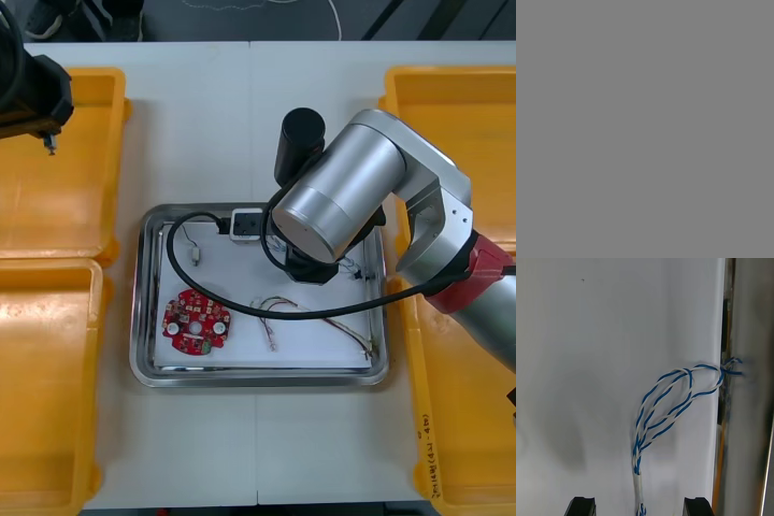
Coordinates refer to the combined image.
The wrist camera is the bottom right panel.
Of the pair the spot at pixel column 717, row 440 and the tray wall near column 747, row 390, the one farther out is the spot at pixel column 717, row 440.
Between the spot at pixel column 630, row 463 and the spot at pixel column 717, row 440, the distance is 2in.
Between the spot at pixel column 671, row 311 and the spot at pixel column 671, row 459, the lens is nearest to the spot at pixel column 671, row 311.
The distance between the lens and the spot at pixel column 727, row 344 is 4in.
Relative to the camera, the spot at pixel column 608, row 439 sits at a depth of 4in.
